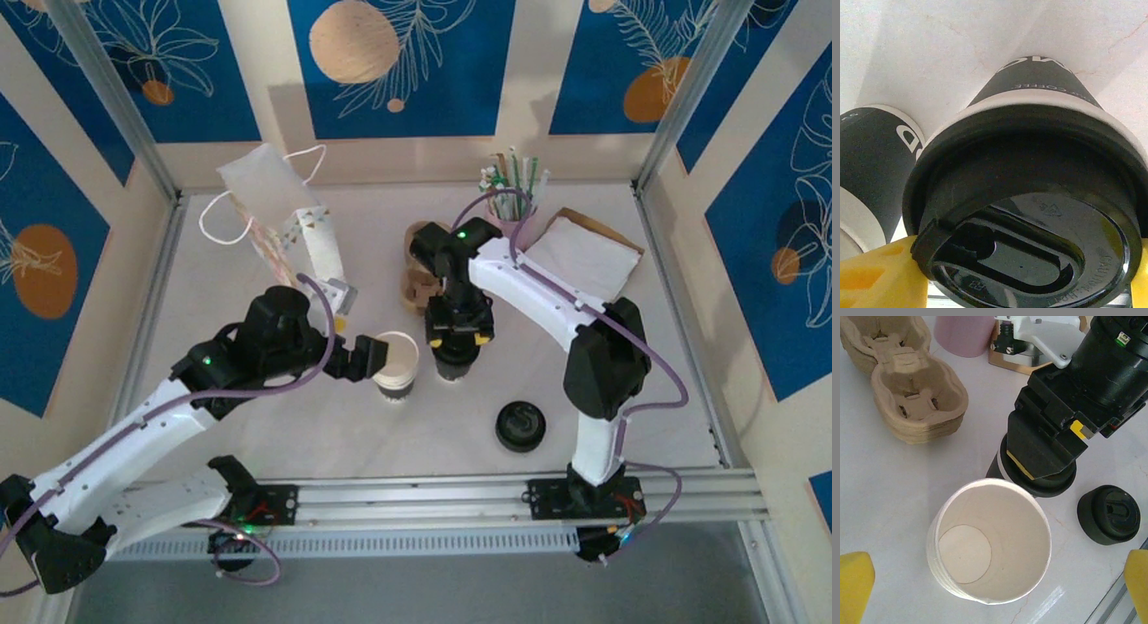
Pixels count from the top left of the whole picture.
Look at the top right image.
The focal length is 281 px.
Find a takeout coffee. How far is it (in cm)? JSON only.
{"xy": [1036, 125], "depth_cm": 7.7}
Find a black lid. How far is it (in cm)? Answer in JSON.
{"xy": [1029, 224], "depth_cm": 8.1}
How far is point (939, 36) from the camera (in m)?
0.174
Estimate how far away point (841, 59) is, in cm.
18.3
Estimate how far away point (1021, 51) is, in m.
0.177
